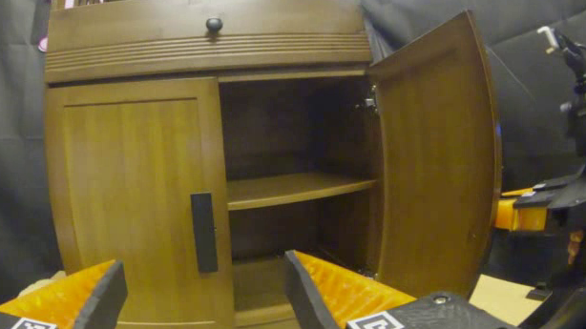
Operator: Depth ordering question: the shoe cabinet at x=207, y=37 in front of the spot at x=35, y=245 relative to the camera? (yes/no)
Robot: Yes.
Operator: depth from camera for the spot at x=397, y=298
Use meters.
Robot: About 0.104 m.
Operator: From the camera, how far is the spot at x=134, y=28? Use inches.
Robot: About 8.3 in.
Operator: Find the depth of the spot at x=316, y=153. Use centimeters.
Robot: About 48.6 cm.
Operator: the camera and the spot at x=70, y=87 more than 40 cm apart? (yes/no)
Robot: No.
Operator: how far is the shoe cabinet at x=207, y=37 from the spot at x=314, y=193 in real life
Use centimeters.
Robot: About 19.3 cm.
